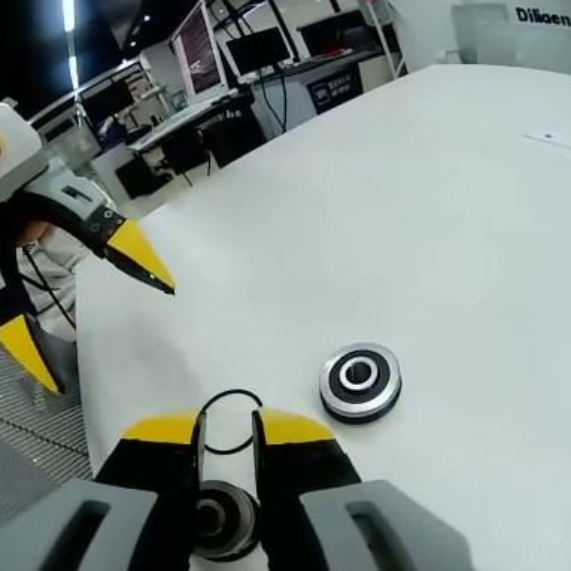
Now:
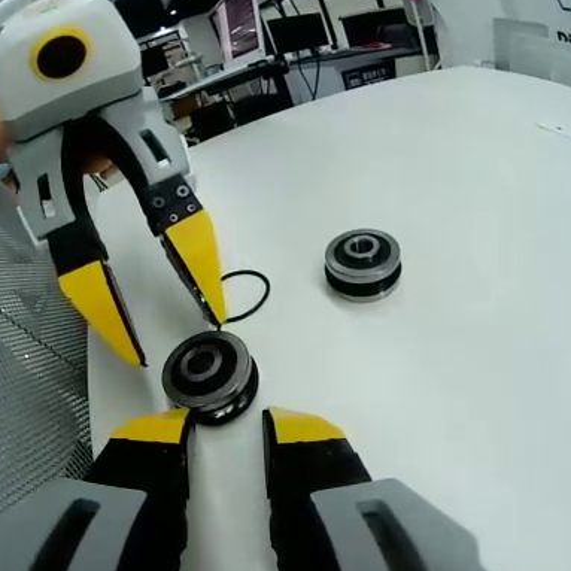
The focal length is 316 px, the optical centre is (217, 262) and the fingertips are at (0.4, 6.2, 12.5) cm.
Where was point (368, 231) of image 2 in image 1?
[363, 348]
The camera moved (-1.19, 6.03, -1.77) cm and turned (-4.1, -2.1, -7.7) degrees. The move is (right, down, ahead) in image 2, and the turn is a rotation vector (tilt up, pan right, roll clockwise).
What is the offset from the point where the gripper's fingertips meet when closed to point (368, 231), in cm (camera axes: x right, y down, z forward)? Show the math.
In image 1: (363, 348)
Lens distortion: too large to triangulate
Estimated depth: about 16.4 cm
Right of the camera: about 8.6 cm
Down from the camera: about -1.7 cm
Offset = (right, down, depth) - fingertips = (8.6, -1.7, 16.4) - (0.4, 6.2, 12.5) = (8.2, -7.9, 3.9) cm
Is that point where the fingertips would close? no
